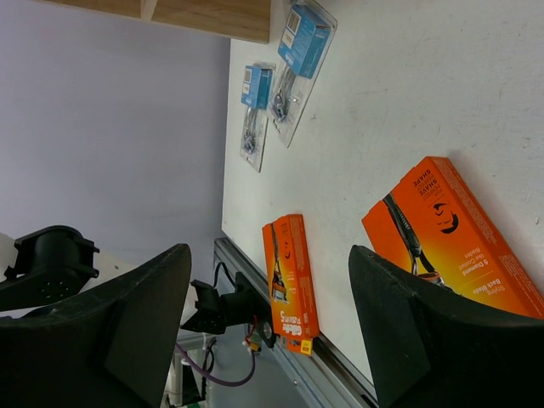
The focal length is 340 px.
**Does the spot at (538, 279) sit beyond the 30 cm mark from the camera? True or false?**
False.

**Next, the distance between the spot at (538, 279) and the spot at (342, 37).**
The vector from the spot at (538, 279) to the spot at (342, 37) has a length of 32.4 cm.

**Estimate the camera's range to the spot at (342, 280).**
The camera is separated from the spot at (342, 280) by 41.7 cm.

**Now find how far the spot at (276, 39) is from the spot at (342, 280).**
From the spot at (342, 280) to the spot at (276, 39) it is 41.0 cm.

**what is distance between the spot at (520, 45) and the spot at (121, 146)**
The straight-line distance between the spot at (520, 45) and the spot at (121, 146) is 75.2 cm.

